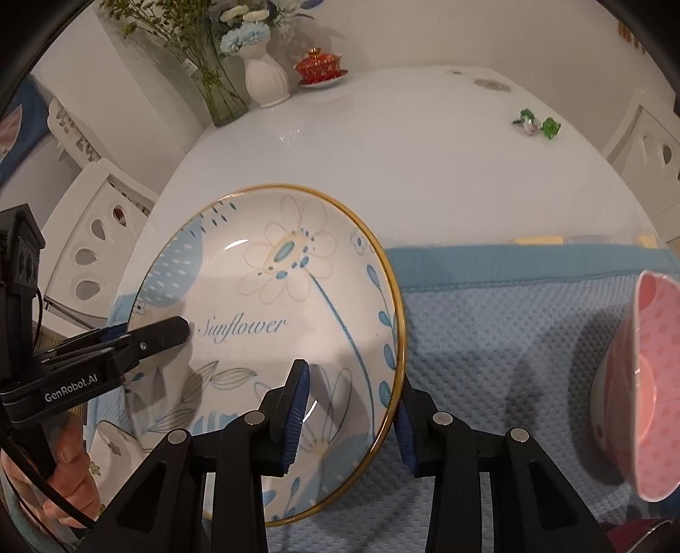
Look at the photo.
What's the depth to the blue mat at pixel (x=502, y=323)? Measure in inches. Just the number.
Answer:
5.6
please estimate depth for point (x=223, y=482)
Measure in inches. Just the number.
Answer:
1.9
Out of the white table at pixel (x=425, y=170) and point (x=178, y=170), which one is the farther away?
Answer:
point (x=178, y=170)
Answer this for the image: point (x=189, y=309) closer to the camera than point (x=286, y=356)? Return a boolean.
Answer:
false
